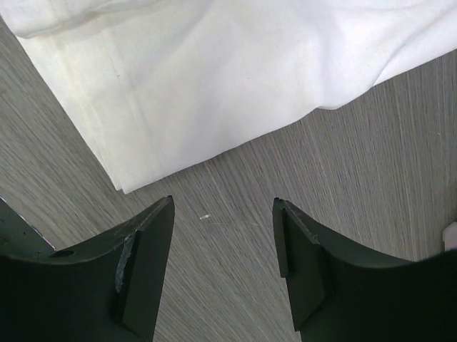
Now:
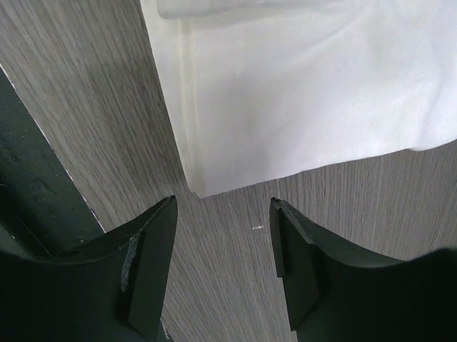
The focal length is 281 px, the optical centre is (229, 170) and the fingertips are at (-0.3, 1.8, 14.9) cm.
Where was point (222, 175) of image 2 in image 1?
[141, 168]
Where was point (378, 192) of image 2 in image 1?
[319, 160]
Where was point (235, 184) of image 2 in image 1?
[160, 174]
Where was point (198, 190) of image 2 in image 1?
[124, 186]
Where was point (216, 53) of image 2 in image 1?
[94, 59]
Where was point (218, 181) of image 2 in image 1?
[141, 174]
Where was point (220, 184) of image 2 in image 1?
[143, 176]
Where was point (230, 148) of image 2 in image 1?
[141, 142]
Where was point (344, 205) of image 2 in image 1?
[288, 179]
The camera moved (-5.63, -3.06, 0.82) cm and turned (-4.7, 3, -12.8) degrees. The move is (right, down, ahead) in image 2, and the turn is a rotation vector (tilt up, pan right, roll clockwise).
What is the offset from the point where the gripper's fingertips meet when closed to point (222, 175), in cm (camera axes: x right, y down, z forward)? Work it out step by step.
Match in image 1: (141, 168)
Lens distortion: small
Corrected for the turn = (141, 168) rotated by (4.7, -3, 12.8) degrees = (129, 123)
Parallax in x = 129 - 222 = -93 px
Pixels from centre = 129 - 229 = -100 px
Depth = (focal length · move right - pixels from centre · move ahead) / parallax = (281 · (-5.63) - (-100) · 0.82) / (-93) = (-1582.03 - (-82)) / (-93) = -1500.03 / (-93) = 16.1 cm
Right of the camera = (x - centre x) · depth / focal length = (222 - 229) · 16.1 / 281 = -0.4 cm
Down from the camera = (y - centre y) · depth / focal length = (175 - 170) · 16.1 / 281 = 0.3 cm
From the fingertips = (right, down, depth) - fingertips = (-0.4, 0.3, 16.1) - (-0.3, 1.8, 14.9) = (-0.1, -1.5, 1.2) cm
Would closing now pinch that exact spot? no
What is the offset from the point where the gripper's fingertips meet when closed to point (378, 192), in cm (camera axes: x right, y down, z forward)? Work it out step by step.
Match in image 1: (319, 160)
Lens distortion: small
Corrected for the turn = (319, 160) rotated by (4.7, -3, 12.8) degrees = (306, 156)
Parallax in x = 306 - 378 = -72 px
Pixels from centre = 306 - 229 = 77 px
Depth = (focal length · move right - pixels from centre · move ahead) / parallax = (281 · (-5.63) - 77 · 0.82) / (-72) = (-1582.03 - 63.14) / (-72) = -1645.17 / (-72) = 22.8 cm
Right of the camera = (x - centre x) · depth / focal length = (378 - 229) · 22.8 / 281 = 12.1 cm
Down from the camera = (y - centre y) · depth / focal length = (192 - 170) · 22.8 / 281 = 1.8 cm
From the fingertips = (right, down, depth) - fingertips = (12.1, 1.8, 22.8) - (-0.3, 1.8, 14.9) = (12.4, 0.0, 7.9) cm
Would closing now pinch that exact spot? no
